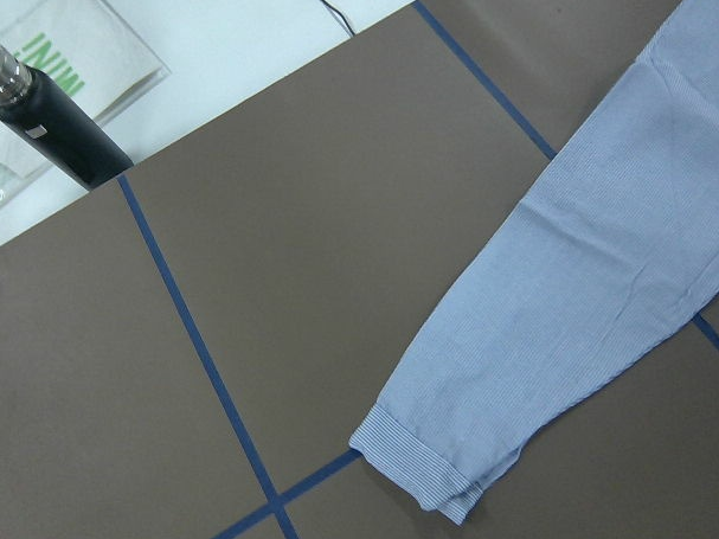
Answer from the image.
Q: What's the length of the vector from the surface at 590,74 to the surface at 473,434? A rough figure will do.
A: 403 mm
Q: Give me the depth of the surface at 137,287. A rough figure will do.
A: 596 mm
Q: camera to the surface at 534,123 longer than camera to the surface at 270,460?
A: Yes
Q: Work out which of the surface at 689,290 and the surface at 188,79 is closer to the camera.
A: The surface at 689,290
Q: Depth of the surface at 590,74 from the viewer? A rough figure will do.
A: 596 mm
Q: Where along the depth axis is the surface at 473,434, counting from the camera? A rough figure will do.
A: 474 mm
